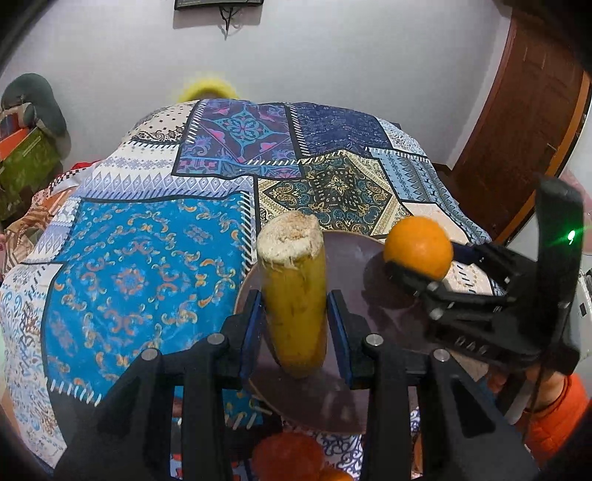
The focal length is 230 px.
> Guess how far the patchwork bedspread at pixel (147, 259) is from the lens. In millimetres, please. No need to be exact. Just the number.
191
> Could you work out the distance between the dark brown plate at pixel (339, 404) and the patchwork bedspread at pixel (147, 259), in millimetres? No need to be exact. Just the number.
217
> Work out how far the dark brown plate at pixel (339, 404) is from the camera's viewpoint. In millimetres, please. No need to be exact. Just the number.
138
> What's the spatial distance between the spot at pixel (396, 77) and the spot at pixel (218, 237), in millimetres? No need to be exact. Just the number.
1484
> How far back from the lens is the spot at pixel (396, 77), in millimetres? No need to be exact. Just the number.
1059
